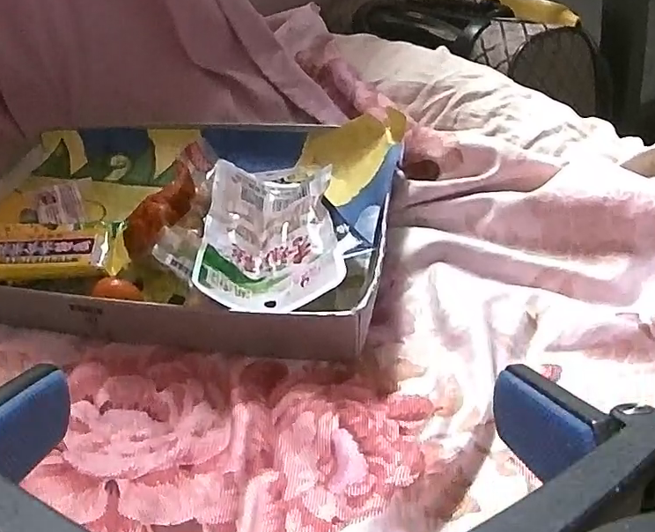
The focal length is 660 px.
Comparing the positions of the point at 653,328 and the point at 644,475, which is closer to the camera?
the point at 644,475

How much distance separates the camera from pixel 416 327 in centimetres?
41.4

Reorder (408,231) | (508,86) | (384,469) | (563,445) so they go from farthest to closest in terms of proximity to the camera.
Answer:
(508,86) > (408,231) > (384,469) > (563,445)

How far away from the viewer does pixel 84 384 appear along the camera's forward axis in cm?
36.8

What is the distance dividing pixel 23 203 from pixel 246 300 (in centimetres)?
29.1

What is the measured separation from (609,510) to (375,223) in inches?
15.42

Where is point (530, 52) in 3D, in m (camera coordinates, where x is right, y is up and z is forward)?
(0.220, 0.223, 0.656)

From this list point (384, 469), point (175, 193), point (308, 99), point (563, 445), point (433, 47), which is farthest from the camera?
point (433, 47)

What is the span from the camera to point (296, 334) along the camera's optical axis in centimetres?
37.0

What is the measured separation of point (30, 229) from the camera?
0.431 metres

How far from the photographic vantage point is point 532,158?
48.5 centimetres

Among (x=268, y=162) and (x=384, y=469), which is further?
(x=268, y=162)

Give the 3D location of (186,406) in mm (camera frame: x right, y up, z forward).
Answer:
(-78, -79, 357)

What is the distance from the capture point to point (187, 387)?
1.205ft

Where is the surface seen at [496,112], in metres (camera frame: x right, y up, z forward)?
(0.147, 0.131, 0.549)

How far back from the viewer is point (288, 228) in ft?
1.390

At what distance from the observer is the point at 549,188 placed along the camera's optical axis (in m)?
0.460

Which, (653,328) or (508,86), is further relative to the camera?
(508,86)

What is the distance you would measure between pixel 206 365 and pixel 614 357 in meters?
0.245

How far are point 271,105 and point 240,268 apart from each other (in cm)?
32.9

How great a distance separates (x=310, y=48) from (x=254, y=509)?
1.767 ft

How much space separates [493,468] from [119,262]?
260mm

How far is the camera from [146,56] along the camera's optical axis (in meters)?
0.697
